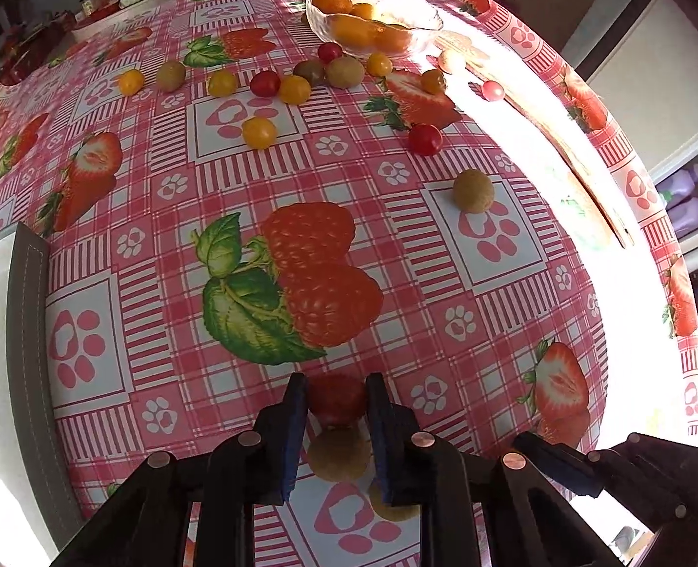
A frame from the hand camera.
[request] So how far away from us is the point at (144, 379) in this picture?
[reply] 11.3 centimeters.
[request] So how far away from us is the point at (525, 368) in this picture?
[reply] 14.5 centimeters.
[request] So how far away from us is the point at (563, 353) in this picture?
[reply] 15.2 centimeters.
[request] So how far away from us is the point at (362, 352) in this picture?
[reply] 13.4 centimeters.
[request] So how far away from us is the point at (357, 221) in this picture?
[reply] 15.4 centimeters.
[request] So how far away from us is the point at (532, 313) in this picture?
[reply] 15.5 centimeters.
